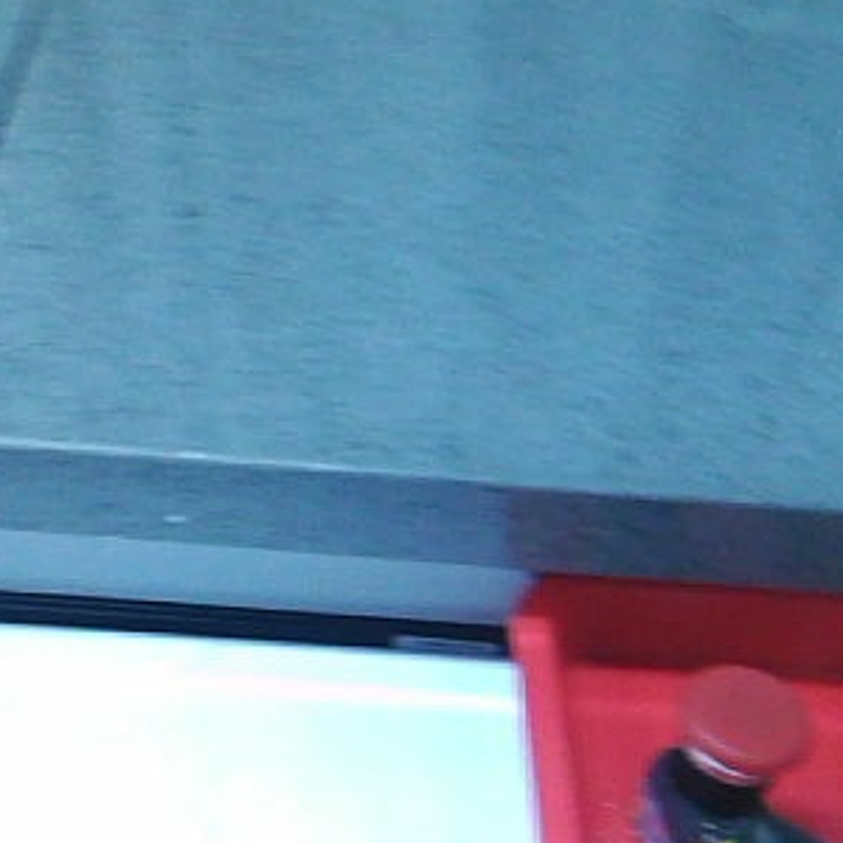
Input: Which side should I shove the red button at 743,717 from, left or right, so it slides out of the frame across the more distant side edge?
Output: right
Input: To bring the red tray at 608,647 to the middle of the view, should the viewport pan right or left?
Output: right
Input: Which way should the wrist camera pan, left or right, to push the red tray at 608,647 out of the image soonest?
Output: left
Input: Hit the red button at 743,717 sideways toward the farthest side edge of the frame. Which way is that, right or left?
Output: left
